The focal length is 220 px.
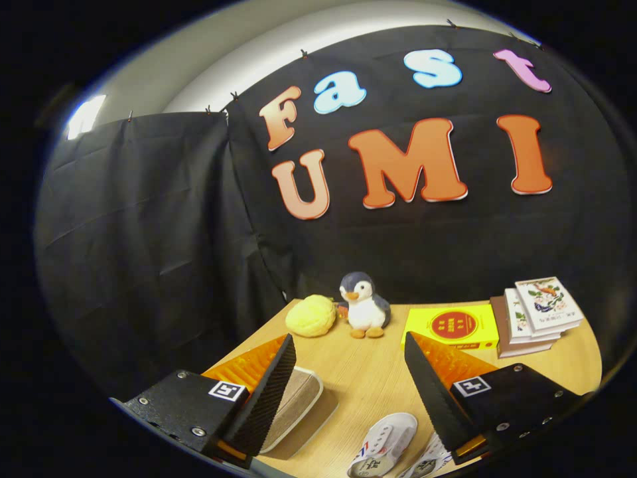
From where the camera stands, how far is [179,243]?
0.92 meters

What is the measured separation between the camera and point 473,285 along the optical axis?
1.880 feet

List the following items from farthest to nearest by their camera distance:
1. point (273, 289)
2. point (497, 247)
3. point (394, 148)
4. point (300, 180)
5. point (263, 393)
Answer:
point (273, 289)
point (300, 180)
point (394, 148)
point (497, 247)
point (263, 393)

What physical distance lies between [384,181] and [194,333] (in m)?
1.14

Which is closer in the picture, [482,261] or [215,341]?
[482,261]

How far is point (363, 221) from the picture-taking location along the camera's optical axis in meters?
0.77

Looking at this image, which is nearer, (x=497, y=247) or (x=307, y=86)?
(x=497, y=247)

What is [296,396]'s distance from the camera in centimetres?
24.4

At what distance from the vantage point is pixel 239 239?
113.1 centimetres

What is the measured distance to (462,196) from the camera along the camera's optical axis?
20.88 inches

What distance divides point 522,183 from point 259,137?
1.15m

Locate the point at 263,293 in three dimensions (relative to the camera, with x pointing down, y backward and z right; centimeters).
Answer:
(33.4, -113.6, -30.6)

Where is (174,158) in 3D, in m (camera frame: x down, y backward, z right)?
(-0.513, -0.934, -0.818)

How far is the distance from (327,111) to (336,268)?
752mm

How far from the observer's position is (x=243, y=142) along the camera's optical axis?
1089mm

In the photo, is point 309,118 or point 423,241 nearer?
point 423,241

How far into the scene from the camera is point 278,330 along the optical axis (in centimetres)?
68.6

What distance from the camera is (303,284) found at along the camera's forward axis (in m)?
1.11

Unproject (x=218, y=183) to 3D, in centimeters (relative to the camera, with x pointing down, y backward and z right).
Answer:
(-36.8, -114.0, -58.7)

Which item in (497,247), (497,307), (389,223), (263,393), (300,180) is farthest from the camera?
(300,180)

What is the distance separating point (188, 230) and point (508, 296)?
4.347 feet

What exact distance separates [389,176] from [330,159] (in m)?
0.25

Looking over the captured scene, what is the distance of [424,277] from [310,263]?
21.00 inches
